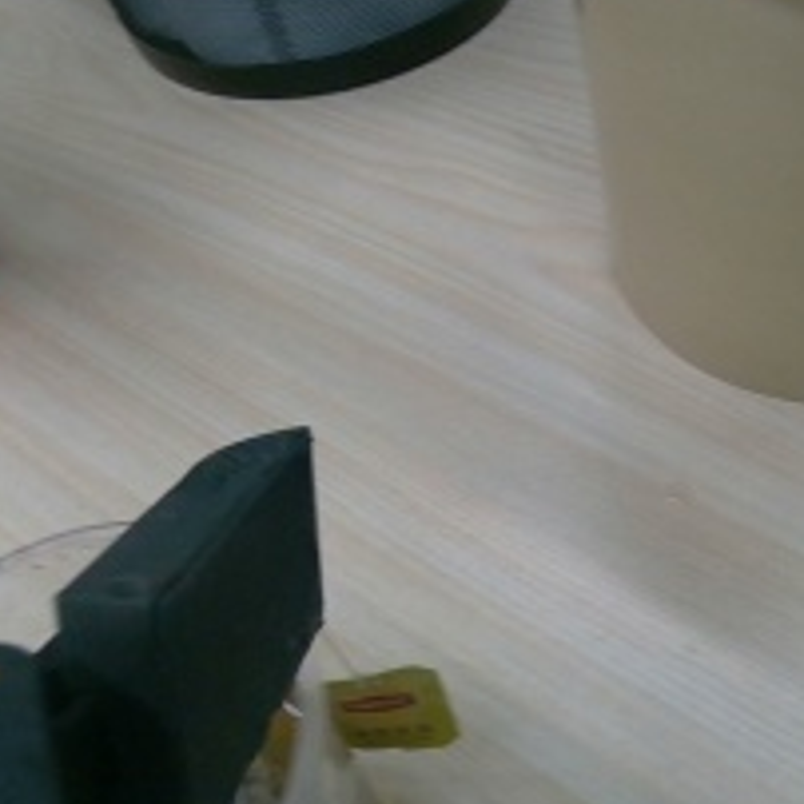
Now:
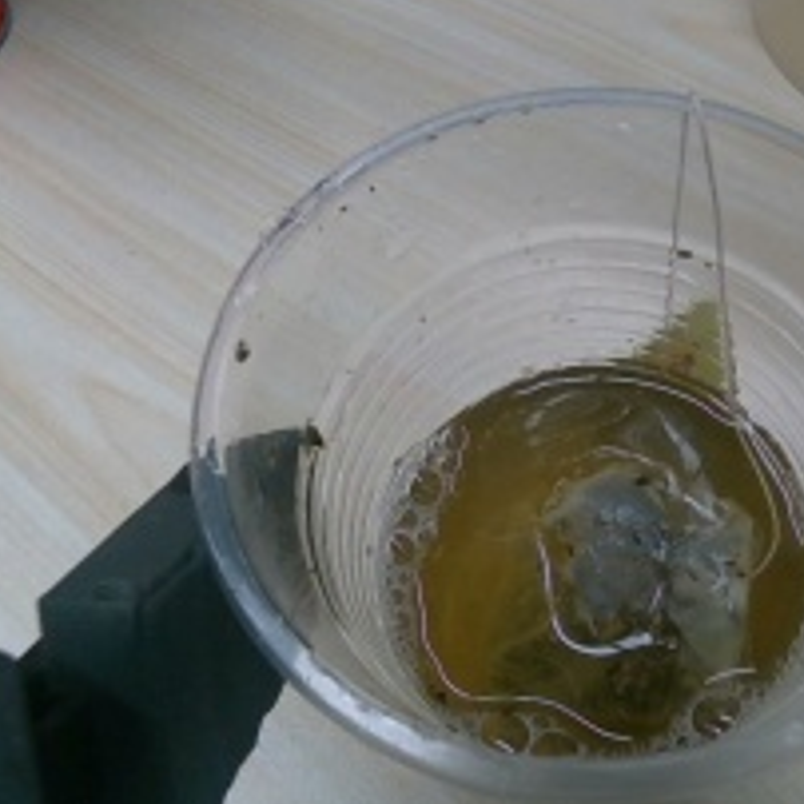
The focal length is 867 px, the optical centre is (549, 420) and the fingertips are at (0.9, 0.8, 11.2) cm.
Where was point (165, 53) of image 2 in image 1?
[117, 316]
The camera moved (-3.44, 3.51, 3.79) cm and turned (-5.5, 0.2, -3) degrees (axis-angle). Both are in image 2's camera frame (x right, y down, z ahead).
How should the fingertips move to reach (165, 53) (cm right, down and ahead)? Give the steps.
Match in image 1: (117, 316)
Lens distortion: small
With the camera's turn undone = (117, 316) rotated by (5.5, -0.2, 3) degrees = (114, 207)
Parallax in y = 207 - 53 = 154 px
Pixels from centre = 207 - 420 = -213 px
Depth = (focal length × move down - pixels from centre × move ahead) / parallax = (867 × 3.51 - (-213) × 3.79) / 154 = (3043.17 - (-807.27)) / 154 = 3850.44 / 154 = 25.0 cm
Right of the camera ≈ -11.2 cm
Down from the camera ≈ -10.7 cm
Offset = (right, down, depth) - fingertips = (-11.2, -10.7, 25.0) - (0.9, 0.8, 11.2) = (-12.1, -11.5, 13.8) cm
Between the fingers? no
